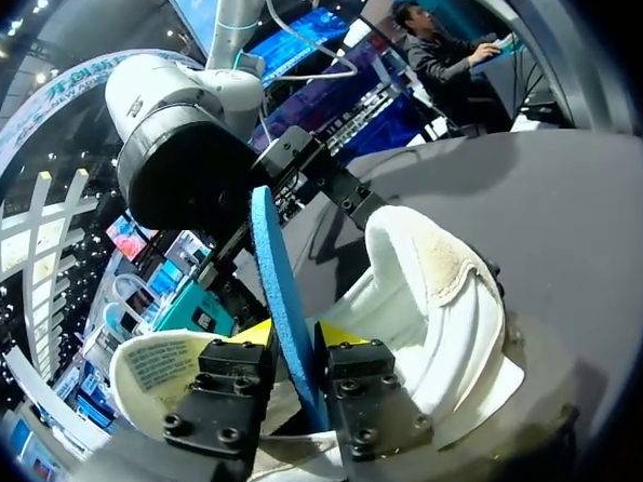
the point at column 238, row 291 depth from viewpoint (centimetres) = 15
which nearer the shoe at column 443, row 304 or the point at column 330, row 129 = shoe at column 443, row 304
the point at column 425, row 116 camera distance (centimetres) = 218
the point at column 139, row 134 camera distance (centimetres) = 7
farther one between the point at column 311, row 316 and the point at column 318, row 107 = point at column 318, row 107
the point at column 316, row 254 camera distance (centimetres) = 46
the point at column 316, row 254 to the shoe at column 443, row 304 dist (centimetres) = 40
